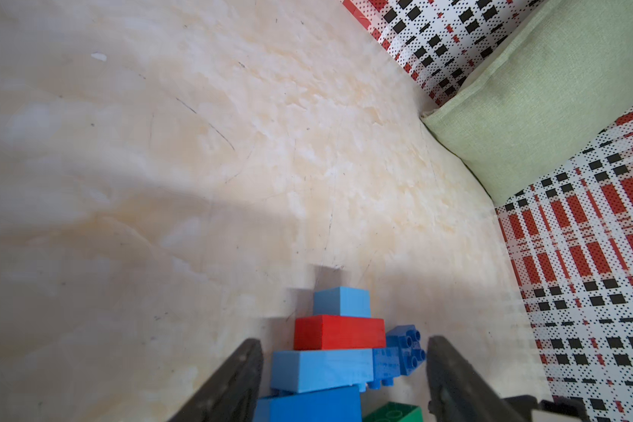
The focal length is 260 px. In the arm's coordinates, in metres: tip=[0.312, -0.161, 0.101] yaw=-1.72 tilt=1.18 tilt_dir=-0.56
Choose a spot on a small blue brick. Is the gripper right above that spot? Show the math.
Small blue brick: at (386, 357)
Spot straight below the gripper: (237, 357)
Offset right in the image ~ 0.104 m
Offset up in the image ~ 0.001 m
Image right, in the arm's axes = (cos(yaw), sin(yaw)) = (cos(-1.72), sin(-1.72)) = (-0.149, -0.989)
Image up, in the arm's axes = (-sin(yaw), cos(yaw)) = (0.989, -0.149)
Move = offset right * image right + offset up * image up = 0.104 * (-0.149, -0.989) + 0.001 * (0.989, -0.149) = (-0.015, -0.103) m
New position = tip + move = (0.312, -0.161) + (-0.015, -0.103) = (0.297, -0.264) m
Distance to move = sqrt((-0.015)**2 + (-0.103)**2) = 0.104 m
Lined up (within 0.02 m)? 0.104 >= 0.02, so no
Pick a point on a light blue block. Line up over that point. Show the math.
Light blue block: at (341, 300)
Spot straight below the gripper: (237, 357)
Offset right in the image ~ 0.056 m
Offset up in the image ~ 0.034 m
Image right, in the arm's axes = (cos(yaw), sin(yaw)) = (cos(-1.72), sin(-1.72)) = (-0.149, -0.989)
Image up, in the arm's axes = (-sin(yaw), cos(yaw)) = (0.989, -0.149)
Move = offset right * image right + offset up * image up = 0.056 * (-0.149, -0.989) + 0.034 * (0.989, -0.149) = (0.025, -0.060) m
New position = tip + move = (0.312, -0.161) + (0.025, -0.060) = (0.337, -0.221) m
Distance to move = sqrt(0.025**2 + (-0.060)**2) = 0.065 m
Already lined up (within 0.02 m)? 0.065 >= 0.02, so no
